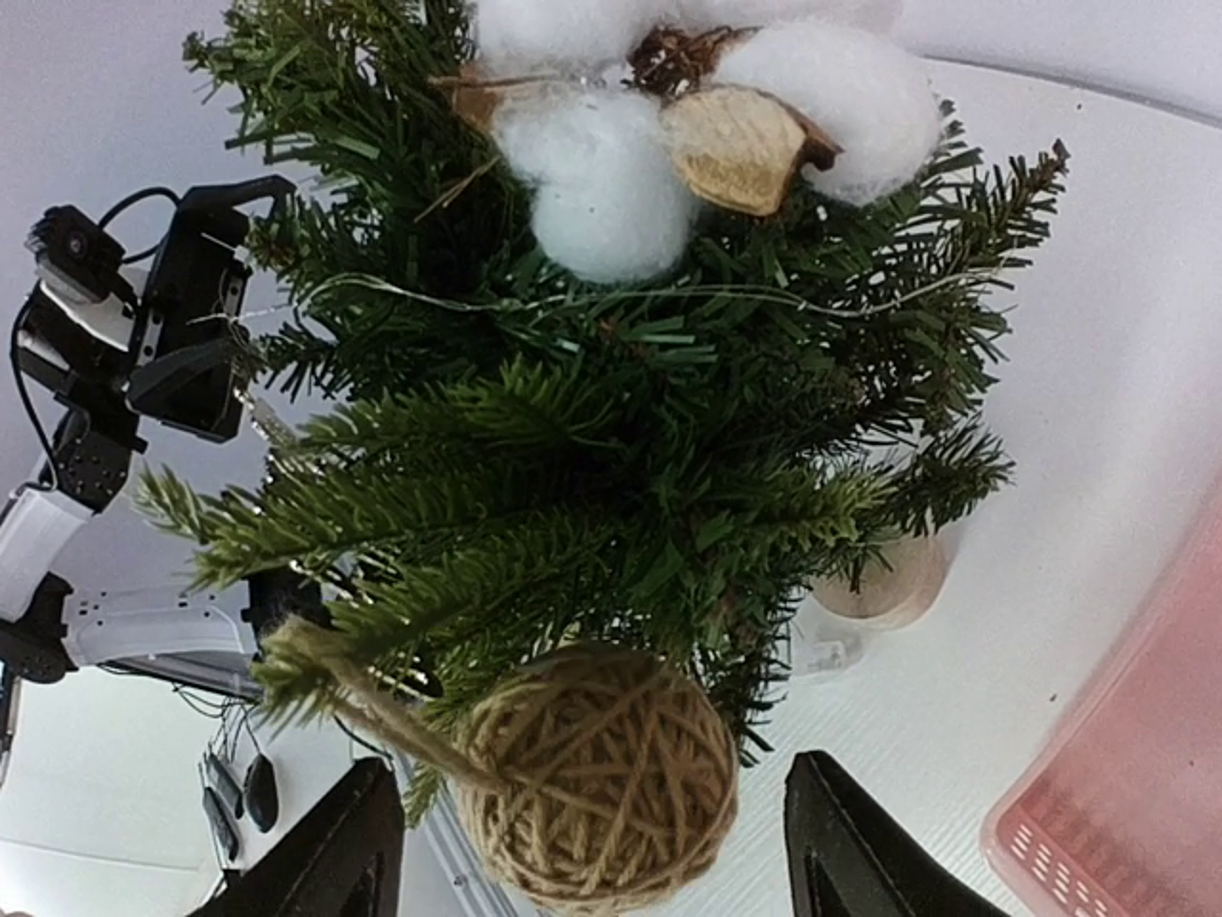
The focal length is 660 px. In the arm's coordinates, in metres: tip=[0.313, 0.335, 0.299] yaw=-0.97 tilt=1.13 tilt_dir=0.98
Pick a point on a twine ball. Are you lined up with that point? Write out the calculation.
Twine ball: at (602, 774)
Where the gripper would land if lowered straight down: (597, 794)
Offset right in the picture ~ 0.001 m
Offset up in the picture ~ 0.003 m
Picture right, in the arm's axes = (cos(yaw), sin(yaw)) = (cos(-0.97), sin(-0.97)) = (0.565, -0.825)
Picture up, in the arm's axes = (-sin(yaw), cos(yaw)) = (0.825, 0.565)
Move = offset right * picture right + offset up * picture up = 0.001 * (0.565, -0.825) + 0.003 * (0.825, 0.565) = (0.003, 0.001) m
New position = tip + move = (0.313, 0.335) + (0.003, 0.001) = (0.316, 0.336) m
Length of the move = sqrt(0.003**2 + 0.001**2) = 0.003 m
Lined up (within 0.02 m)? 0.003 < 0.02, so yes
